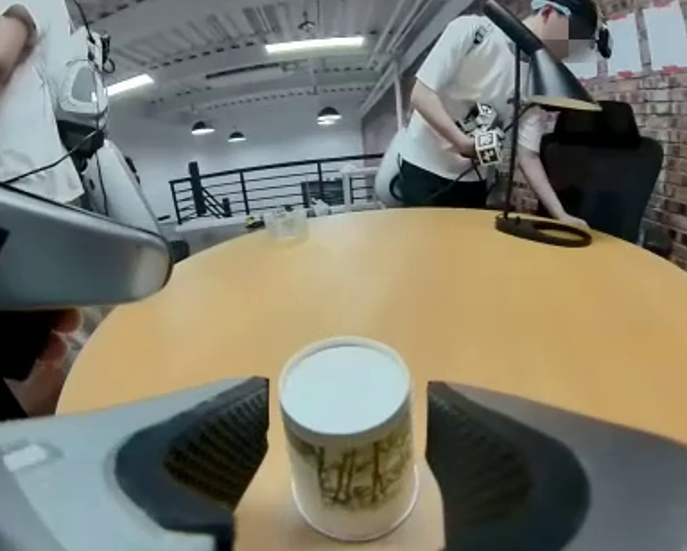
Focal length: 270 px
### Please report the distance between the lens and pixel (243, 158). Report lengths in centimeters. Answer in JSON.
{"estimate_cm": 476.8}

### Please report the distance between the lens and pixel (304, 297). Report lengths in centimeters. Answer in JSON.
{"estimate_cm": 38.6}

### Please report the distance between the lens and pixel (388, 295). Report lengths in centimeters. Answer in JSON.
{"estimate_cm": 36.8}

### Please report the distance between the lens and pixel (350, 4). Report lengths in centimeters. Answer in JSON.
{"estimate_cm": 249.0}

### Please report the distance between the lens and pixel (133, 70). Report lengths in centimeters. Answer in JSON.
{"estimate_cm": 288.3}

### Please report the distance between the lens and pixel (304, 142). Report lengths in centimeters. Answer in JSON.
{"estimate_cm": 489.6}

